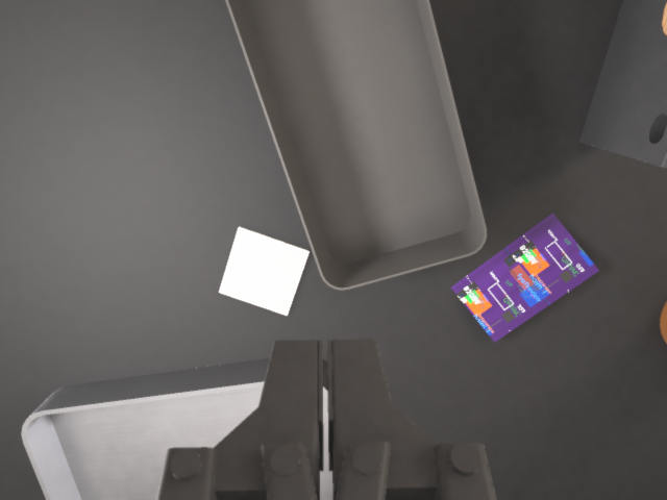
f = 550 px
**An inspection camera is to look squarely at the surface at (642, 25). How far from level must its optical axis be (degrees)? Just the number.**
0

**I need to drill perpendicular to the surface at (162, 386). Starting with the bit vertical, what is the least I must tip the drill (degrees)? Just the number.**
90

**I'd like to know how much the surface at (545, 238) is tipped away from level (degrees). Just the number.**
12

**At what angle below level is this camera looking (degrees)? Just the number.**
72

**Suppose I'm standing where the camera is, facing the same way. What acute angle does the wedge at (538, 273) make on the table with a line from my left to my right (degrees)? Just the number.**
41

